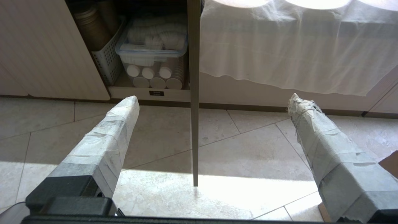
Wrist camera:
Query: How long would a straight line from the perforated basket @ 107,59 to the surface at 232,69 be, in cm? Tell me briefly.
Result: Best guess: 57.9 cm.
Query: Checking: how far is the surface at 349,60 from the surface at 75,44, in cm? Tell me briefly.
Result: Roughly 104.9 cm.
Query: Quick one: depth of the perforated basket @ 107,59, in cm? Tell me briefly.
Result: The perforated basket @ 107,59 sits about 93.0 cm away.
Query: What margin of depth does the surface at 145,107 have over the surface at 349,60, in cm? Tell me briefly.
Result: The surface at 145,107 is 29.7 cm farther back.
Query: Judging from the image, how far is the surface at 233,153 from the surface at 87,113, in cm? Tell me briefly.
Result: Somewhere around 75.6 cm.
